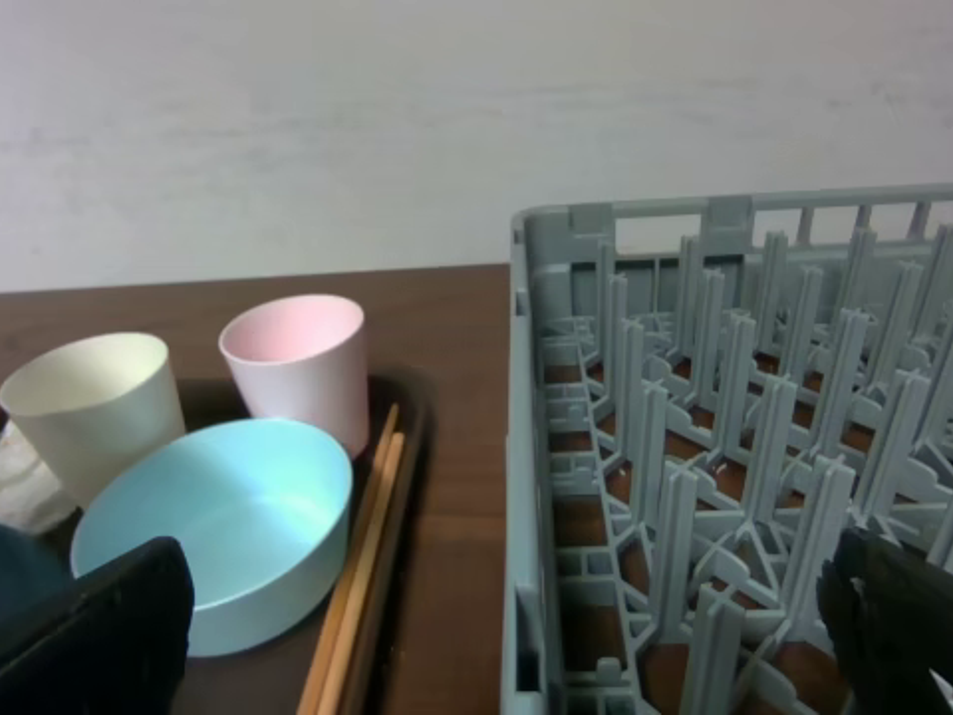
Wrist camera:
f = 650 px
Suppose the robot picks up the white cup at 126,420, then the pink cup at 288,366. Which way does its hand move between the picks, left or right?
Answer:
right
Which way should the light-blue bowl at 239,489 slide to reach the farther side edge of the photo, right or left?
Answer:
right
Relative to the pink cup at 288,366, is a leftward gripper move in the camera view a move away from or toward it?
Answer:
toward
